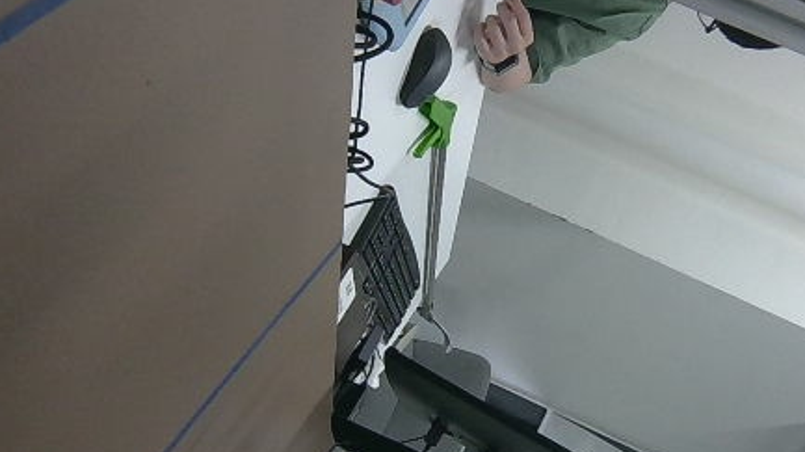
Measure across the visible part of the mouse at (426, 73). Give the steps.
Actual size ~ 10.2 cm
Edge pixels: (414, 107), (441, 32)
Apparent size = sqrt((441 - 414)**2 + (107 - 32)**2) = 80 px
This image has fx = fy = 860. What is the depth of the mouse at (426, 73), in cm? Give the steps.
Distance from the camera = focal length * actual size / apparent size = 860 * 10.2 / 80 = 109.7 cm
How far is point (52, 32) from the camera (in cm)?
35.6
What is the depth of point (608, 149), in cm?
264.1
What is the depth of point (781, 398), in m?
2.605
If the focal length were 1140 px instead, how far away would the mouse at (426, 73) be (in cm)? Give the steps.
Distance from the camera = focal length * actual size / apparent size = 1140 * 10.2 / 80 = 145.3 cm
